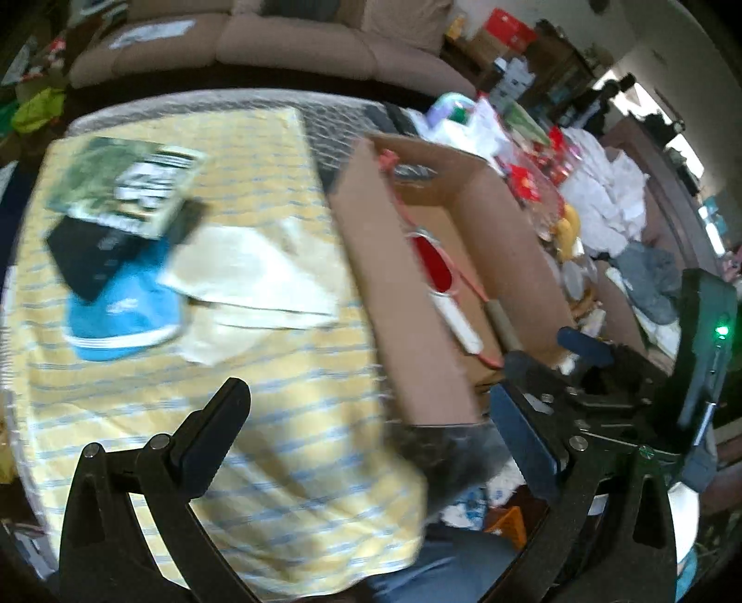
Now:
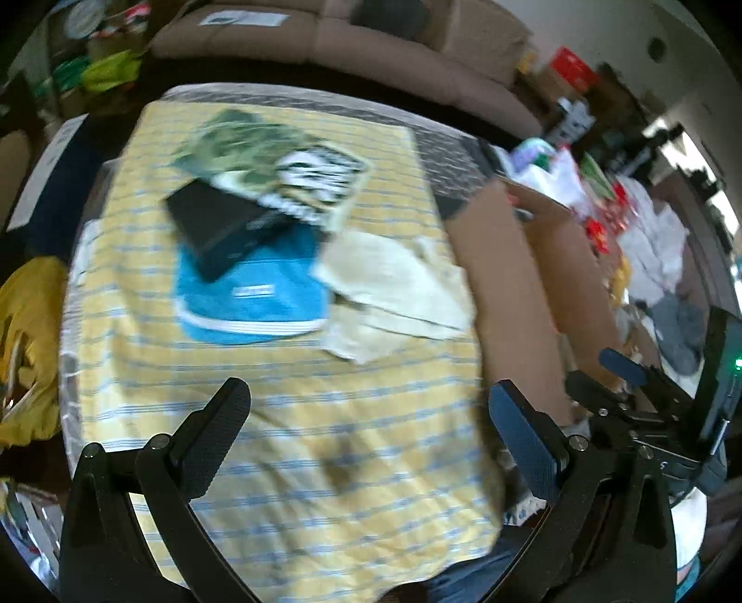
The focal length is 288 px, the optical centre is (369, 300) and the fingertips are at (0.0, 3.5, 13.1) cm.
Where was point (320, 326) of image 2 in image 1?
[176, 331]
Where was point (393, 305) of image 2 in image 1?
[241, 298]
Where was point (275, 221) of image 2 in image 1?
[127, 235]
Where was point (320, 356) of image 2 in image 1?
[178, 362]
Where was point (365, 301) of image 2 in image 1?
[213, 299]
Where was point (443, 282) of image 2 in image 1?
[304, 263]
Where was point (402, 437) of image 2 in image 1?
[253, 444]
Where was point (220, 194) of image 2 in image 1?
[78, 223]
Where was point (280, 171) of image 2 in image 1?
[117, 188]
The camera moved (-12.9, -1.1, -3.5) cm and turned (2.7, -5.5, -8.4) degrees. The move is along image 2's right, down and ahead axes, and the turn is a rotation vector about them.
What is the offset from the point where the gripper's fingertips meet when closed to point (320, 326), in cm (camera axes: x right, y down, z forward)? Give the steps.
In image 1: (176, 331)
Lens distortion: too large to triangulate
Depth by eye ~ 29.8 cm
Right of the camera = (x - centre x) * depth / focal length = (320 - 369) * 29.8 / 288 = -5.1 cm
Down from the camera = (y - centre y) * depth / focal length = (326 - 300) * 29.8 / 288 = 2.7 cm
Offset = (right, down, depth) - fingertips = (-5.1, 2.7, 29.8) - (0.0, 3.5, 13.1) = (-5.1, -0.8, 16.7) cm
Is that point where the fingertips would close? no
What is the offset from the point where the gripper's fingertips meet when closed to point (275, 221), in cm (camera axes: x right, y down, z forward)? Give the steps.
In image 1: (127, 235)
Lens distortion: too large to triangulate
Depth by eye ~ 28.8 cm
Right of the camera ~ -10.1 cm
Down from the camera ~ -8.5 cm
Offset = (right, down, depth) - fingertips = (-10.1, -8.5, 28.8) - (0.0, 3.5, 13.1) = (-10.1, -12.0, 15.7) cm
Is that point where the fingertips would close? no
